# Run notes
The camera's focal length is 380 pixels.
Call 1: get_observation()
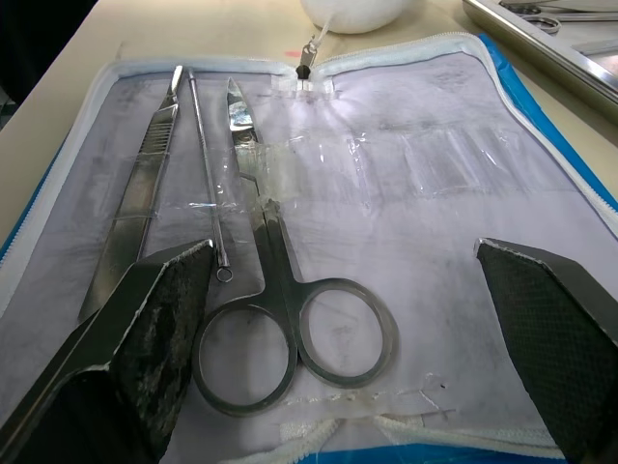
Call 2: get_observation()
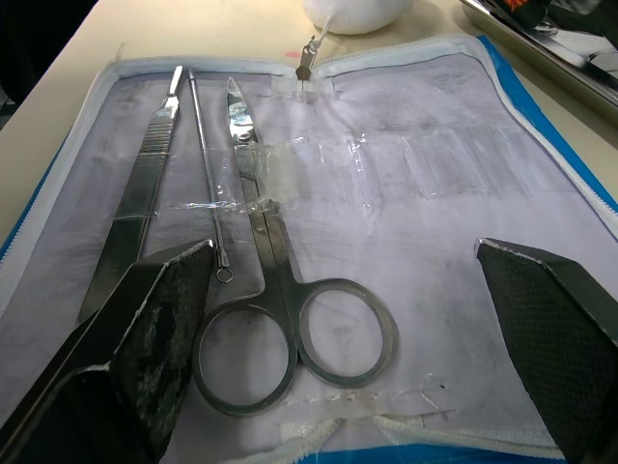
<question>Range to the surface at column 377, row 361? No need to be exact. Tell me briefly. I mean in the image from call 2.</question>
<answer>Looks like 9 centimetres.</answer>
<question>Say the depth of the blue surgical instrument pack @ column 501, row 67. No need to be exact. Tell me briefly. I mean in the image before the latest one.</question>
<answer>The camera is 17 centimetres from the blue surgical instrument pack @ column 501, row 67.</answer>
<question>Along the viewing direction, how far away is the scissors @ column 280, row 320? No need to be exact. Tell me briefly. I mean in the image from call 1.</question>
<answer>It's about 9 centimetres away.</answer>
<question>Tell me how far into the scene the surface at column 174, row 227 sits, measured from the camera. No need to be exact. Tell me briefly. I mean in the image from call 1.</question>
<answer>11 centimetres or so.</answer>
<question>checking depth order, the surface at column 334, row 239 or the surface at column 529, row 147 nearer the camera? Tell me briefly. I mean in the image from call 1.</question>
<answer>The surface at column 334, row 239 is nearer.</answer>
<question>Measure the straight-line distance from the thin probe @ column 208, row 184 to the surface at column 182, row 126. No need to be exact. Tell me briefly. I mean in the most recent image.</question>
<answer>The distance is about 3 centimetres.</answer>
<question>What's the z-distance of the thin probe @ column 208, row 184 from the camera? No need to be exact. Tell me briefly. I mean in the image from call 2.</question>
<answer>About 12 centimetres.</answer>
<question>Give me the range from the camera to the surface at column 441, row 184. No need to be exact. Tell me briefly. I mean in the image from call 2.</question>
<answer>12 centimetres, roughly.</answer>
